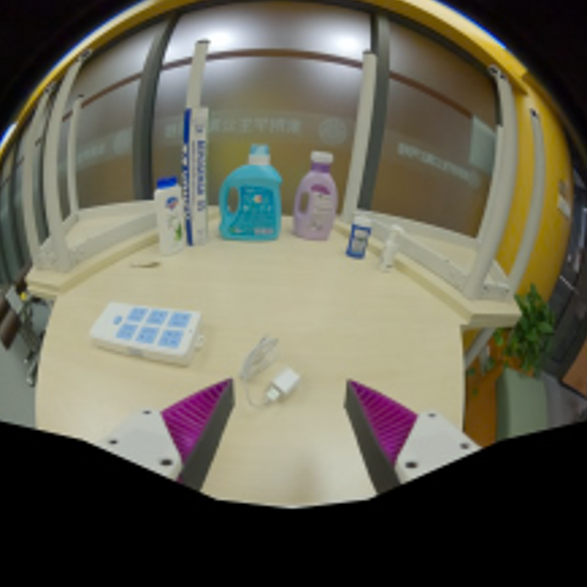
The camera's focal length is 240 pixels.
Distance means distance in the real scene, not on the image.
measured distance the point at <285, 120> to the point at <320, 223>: 19.8 in.
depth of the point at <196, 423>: 3.8 in.
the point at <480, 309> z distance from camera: 18.6 in.
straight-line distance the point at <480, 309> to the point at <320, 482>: 22.1 in.
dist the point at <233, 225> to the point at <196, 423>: 24.2 in.
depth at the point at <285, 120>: 30.0 in.
